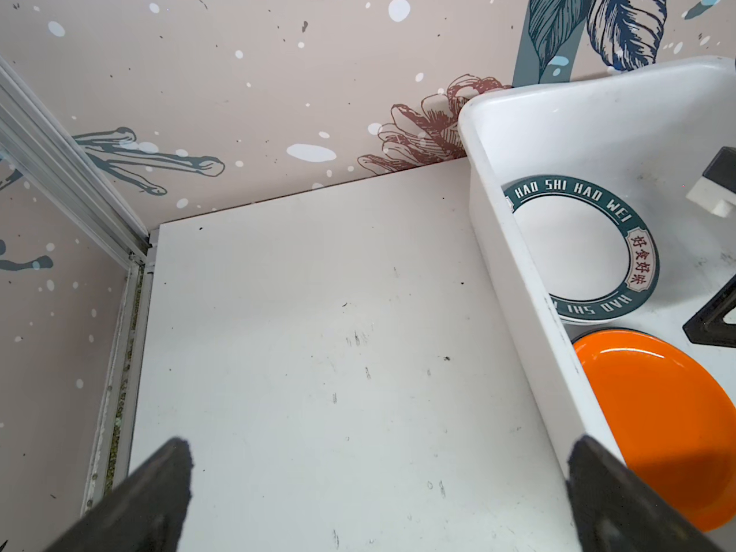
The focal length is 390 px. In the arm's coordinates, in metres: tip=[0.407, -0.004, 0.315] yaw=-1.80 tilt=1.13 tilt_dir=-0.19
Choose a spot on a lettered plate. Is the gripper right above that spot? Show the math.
Lettered plate: at (589, 238)
Spot straight below the gripper: (400, 528)
Error right in the picture ≈ 0.228 m
Error up in the picture ≈ 0.249 m
Picture right, in the arm's axes = (cos(yaw), sin(yaw)) = (cos(-1.80), sin(-1.80)) = (-0.227, -0.974)
Picture up, in the arm's axes = (-sin(yaw), cos(yaw)) = (0.974, -0.227)
Move = error right · picture right + error up · picture up = 0.228 · (-0.227, -0.974) + 0.249 · (0.974, -0.227) = (0.191, -0.279) m
Goal = tip + move = (0.407, -0.004) + (0.191, -0.279) = (0.598, -0.283) m
Distance to move = √(0.191² + (-0.279)²) = 0.338 m
Lined up (within 0.02 m)? 0.338 ≥ 0.02, so no
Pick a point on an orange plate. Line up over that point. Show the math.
Orange plate: at (674, 419)
Spot straight below the gripper: (400, 528)
Error right in the picture ≈ 0.249 m
Error up in the picture ≈ 0.070 m
Picture right, in the arm's axes = (cos(yaw), sin(yaw)) = (cos(-1.80), sin(-1.80)) = (-0.227, -0.974)
Picture up, in the arm's axes = (-sin(yaw), cos(yaw)) = (0.974, -0.227)
Move = error right · picture right + error up · picture up = 0.249 · (-0.227, -0.974) + 0.070 · (0.974, -0.227) = (0.012, -0.258) m
Goal = tip + move = (0.407, -0.004) + (0.012, -0.258) = (0.419, -0.262) m
Distance to move = √(0.012² + (-0.258)²) = 0.258 m
Lined up before moving (within 0.02 m)? 0.258 ≥ 0.02, so no
